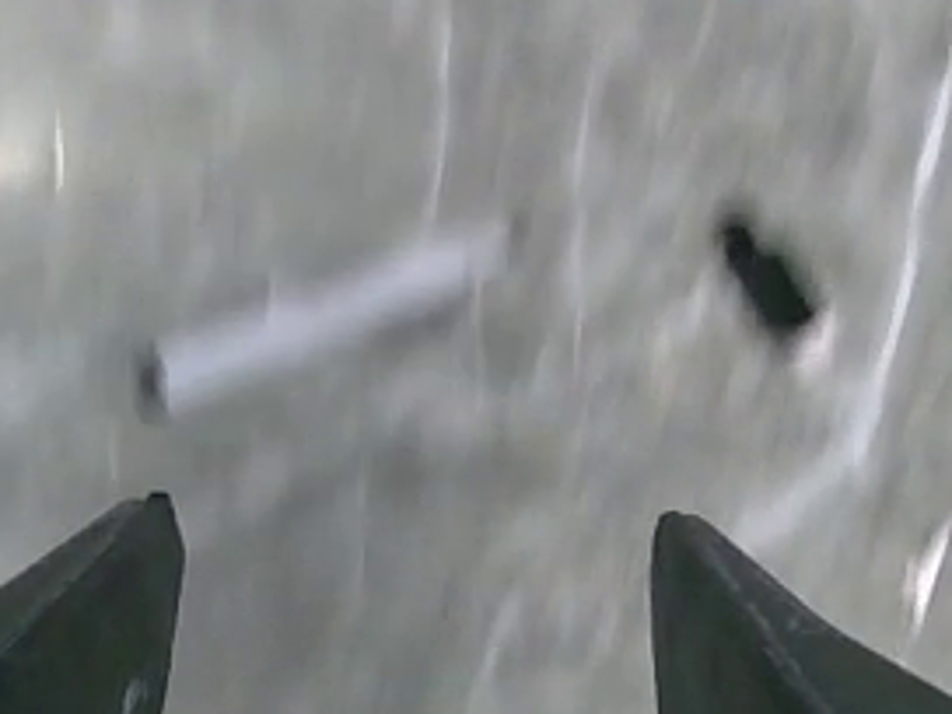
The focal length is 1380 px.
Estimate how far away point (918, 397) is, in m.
0.338
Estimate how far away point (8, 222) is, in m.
0.264
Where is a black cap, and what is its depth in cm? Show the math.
Position in the image: (764, 271)
Opposite edges: (725, 211), (800, 329)
Size in the image = √((800 - 725)² + (329 - 211)²) = 140 px
Real size ≈ 3.2 cm
Distance = focal length × real size / size in the image = 1380 × 3.2 / 140 = 31.5 cm
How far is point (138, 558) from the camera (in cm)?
13.0
